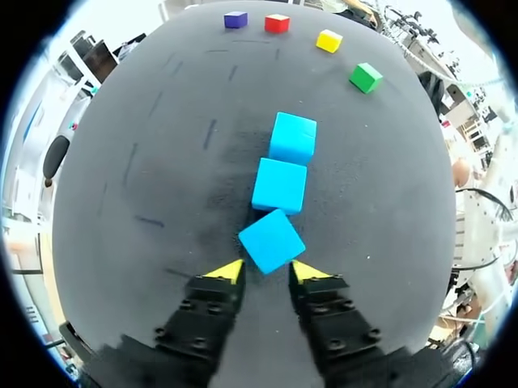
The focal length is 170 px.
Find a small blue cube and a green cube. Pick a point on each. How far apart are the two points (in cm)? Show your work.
Small blue cube: pixel (279, 187), depth ~ 10.4 cm
Green cube: pixel (366, 77), depth ~ 14.3 cm
Difference across the image ~ 18.2 cm
Depth difference = 14.3 - 10.4 = 3.9 cm
Distance = sqrt(difference across the image**2 + depth difference**2) = sqrt(18.2**2 + 3.9**2) = 18.6 cm
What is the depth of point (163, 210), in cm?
12.5
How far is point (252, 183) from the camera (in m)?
0.13
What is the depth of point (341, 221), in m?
0.13
